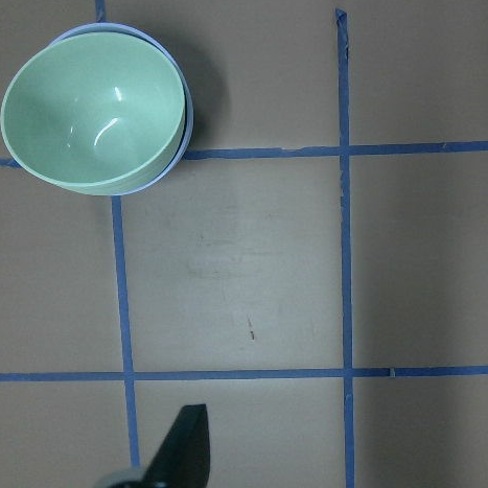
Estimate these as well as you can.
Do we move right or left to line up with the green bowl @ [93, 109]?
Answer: Left
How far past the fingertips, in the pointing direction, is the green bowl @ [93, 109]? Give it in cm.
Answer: Roughly 33.5 cm
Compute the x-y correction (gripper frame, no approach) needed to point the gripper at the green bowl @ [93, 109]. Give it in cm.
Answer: Left 23.4 cm, up 14.9 cm
